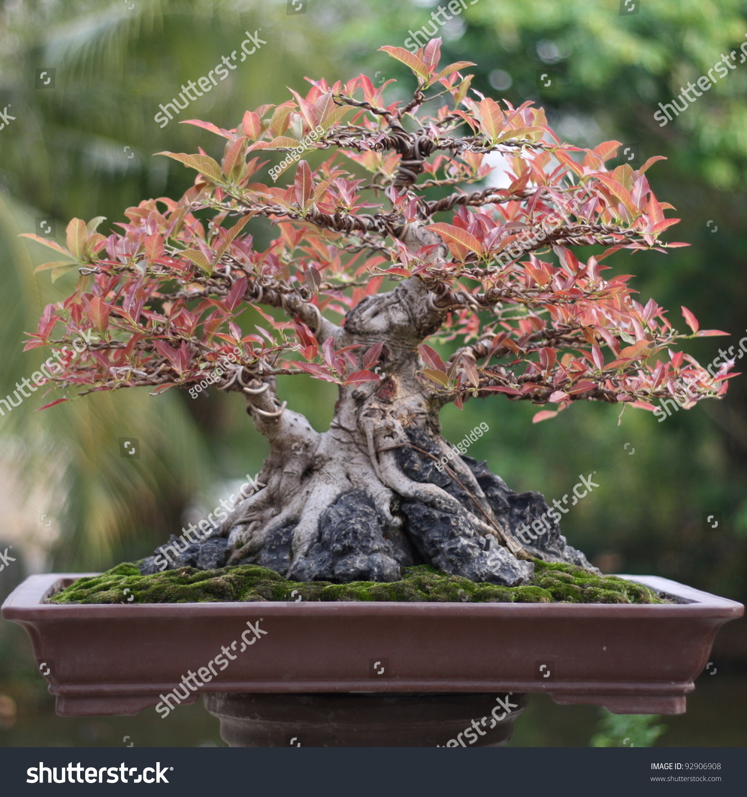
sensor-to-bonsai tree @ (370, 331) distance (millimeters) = 994
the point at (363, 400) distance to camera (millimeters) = 1004
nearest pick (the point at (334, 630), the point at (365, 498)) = point at (334, 630)
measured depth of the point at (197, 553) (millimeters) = 969
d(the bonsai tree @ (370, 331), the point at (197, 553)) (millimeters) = 235
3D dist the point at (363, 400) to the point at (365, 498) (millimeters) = 88
